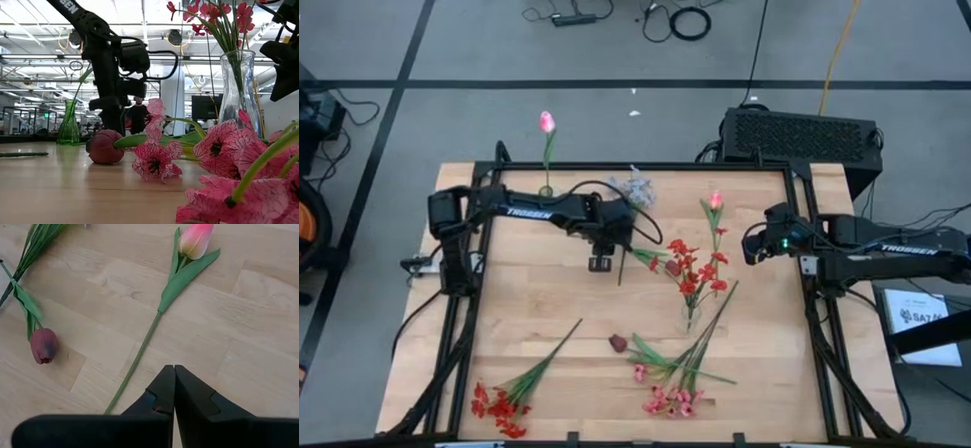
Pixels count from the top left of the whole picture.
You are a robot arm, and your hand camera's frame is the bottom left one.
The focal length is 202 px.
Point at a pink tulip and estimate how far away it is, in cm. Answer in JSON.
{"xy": [196, 239], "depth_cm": 21.9}
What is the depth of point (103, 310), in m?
0.27
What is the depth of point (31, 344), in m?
0.25
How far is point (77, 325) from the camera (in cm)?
27.4
